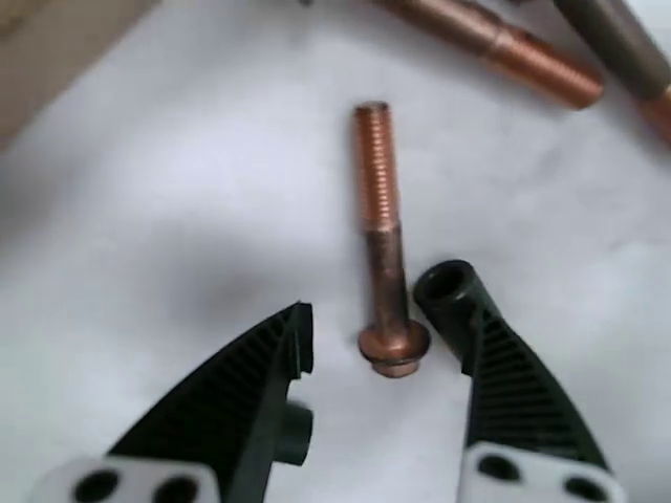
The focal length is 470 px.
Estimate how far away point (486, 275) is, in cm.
13.9
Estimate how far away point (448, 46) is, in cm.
10.9
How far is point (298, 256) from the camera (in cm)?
13.4
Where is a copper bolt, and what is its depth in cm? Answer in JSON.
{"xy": [376, 210], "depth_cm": 12.0}
